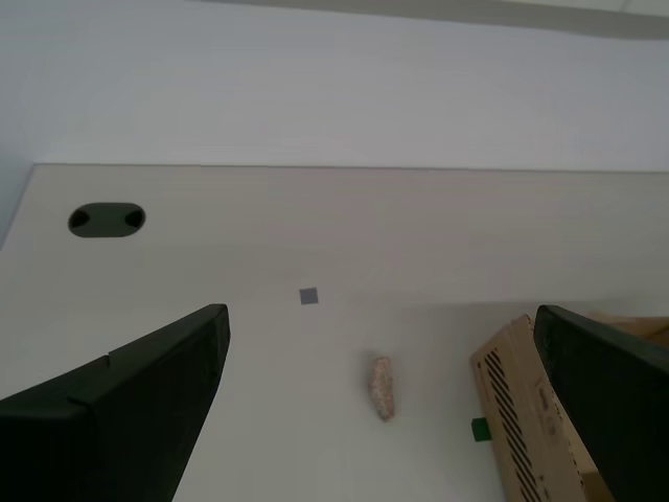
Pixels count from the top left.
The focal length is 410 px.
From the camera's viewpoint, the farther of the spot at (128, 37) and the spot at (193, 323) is the spot at (128, 37).
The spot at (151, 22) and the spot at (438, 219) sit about 46.2 cm from each other.
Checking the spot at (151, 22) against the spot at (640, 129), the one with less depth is the spot at (151, 22).
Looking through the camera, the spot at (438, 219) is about 64.4 cm away.
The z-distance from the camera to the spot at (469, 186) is 69.1 cm.
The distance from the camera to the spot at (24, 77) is 50.7 cm.
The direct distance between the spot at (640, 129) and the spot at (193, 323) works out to 87.1 cm.
